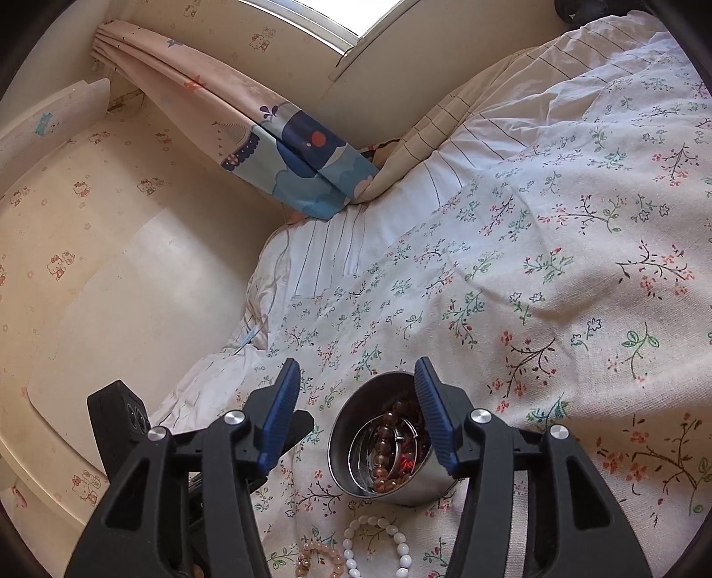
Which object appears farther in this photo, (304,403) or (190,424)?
(190,424)

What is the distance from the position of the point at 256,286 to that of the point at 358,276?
0.432 m

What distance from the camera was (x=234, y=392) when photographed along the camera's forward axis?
0.481 m

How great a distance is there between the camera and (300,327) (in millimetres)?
619

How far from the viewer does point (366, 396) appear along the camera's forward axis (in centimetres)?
21.6

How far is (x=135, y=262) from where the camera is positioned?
741 millimetres

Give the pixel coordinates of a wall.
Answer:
[111,267]

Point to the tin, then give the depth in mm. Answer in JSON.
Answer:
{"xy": [342, 438], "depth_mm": 204}

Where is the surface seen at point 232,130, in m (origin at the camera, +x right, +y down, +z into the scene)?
(-0.468, -0.626, 0.804)

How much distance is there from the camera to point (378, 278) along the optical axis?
0.432 m

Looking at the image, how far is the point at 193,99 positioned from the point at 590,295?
123.6 centimetres

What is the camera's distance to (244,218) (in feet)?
3.690

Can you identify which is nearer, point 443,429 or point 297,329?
point 443,429

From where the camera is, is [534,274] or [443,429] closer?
[443,429]

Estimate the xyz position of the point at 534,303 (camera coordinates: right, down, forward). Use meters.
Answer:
(0.114, 0.003, 0.150)

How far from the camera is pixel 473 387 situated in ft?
0.594

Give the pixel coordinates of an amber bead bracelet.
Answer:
(386, 444)

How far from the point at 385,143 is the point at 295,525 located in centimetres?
103.8

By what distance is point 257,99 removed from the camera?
0.735 m

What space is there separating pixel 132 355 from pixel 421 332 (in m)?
0.879
